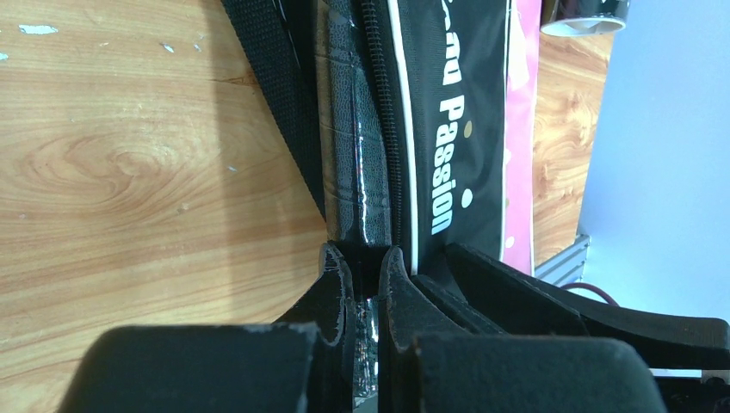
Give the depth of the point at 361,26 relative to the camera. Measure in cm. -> 12.3 cm.
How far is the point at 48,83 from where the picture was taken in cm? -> 12.2 cm.
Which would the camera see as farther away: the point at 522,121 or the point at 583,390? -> The point at 522,121.
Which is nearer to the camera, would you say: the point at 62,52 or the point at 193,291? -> The point at 62,52.
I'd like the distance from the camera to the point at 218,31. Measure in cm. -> 15.4 cm.
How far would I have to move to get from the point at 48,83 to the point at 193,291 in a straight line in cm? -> 9.7 cm.
